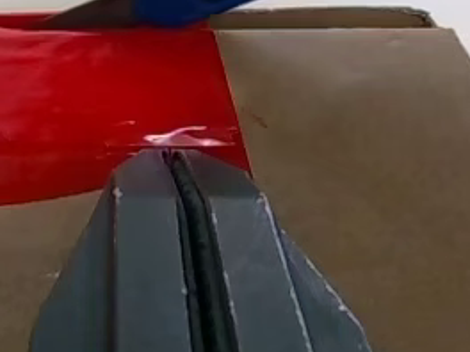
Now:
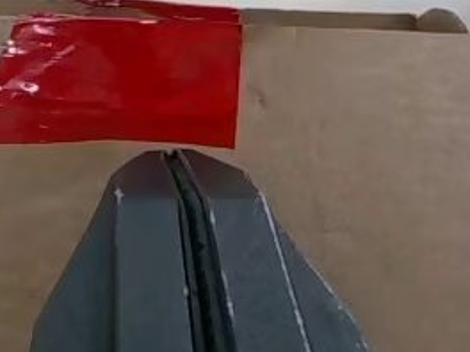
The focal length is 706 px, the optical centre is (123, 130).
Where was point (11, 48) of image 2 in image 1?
moved
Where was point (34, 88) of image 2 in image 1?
moved
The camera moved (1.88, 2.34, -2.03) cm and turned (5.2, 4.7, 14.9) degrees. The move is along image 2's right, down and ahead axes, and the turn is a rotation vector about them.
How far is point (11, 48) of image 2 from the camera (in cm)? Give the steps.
Match in image 1: it moved, so can't triangulate
Estimated depth ≈ 14.3 cm
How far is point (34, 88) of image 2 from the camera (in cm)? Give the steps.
Match in image 1: it moved, so can't triangulate
Estimated depth ≈ 13.3 cm
